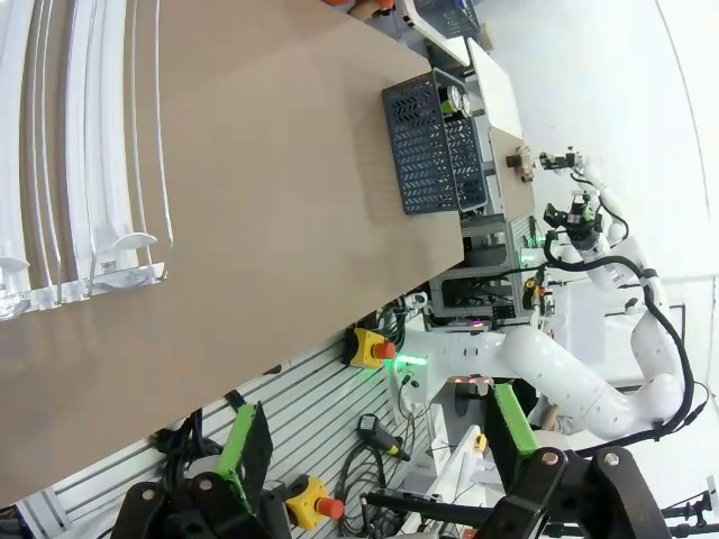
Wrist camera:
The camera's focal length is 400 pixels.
- how much deeper in the frame is the spot at pixel (521, 25) than the spot at pixel (66, 431)
- roughly 136.6 in
- Pick the farther one: the spot at pixel (112, 56) or the spot at pixel (263, 66).
- the spot at pixel (263, 66)
- how far away is the flat white railed dispenser @ (79, 168) from the camera in this shot
- roughly 11.8 in
- please estimate depth for the spot at pixel (451, 288)
- roughly 121.5 in
